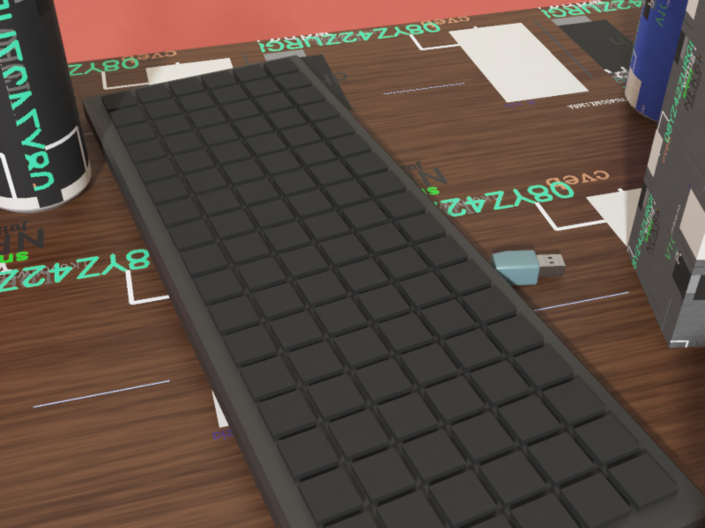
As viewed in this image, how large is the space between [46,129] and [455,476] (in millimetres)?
247

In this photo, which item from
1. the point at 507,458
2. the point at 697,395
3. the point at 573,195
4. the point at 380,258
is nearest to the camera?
the point at 507,458

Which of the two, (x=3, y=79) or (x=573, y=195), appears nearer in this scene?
(x=3, y=79)

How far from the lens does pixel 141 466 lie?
31.6cm

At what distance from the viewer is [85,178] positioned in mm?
443

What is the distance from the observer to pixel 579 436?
305 mm

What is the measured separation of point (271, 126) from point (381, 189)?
0.085 m

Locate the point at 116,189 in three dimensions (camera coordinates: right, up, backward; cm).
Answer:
(-11.9, 3.8, -45.0)

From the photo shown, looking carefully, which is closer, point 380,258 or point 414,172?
point 380,258

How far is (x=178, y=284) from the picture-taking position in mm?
371

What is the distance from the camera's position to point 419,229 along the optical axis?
396 mm

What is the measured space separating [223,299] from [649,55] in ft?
0.901

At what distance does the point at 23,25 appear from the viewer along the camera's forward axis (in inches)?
14.87

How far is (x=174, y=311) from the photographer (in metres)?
0.379

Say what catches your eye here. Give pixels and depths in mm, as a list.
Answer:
- plug (527, 266): 385 mm

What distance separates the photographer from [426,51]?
1.871 feet

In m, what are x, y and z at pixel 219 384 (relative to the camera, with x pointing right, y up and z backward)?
(-0.049, -0.044, -0.329)

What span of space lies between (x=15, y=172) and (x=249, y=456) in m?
0.197
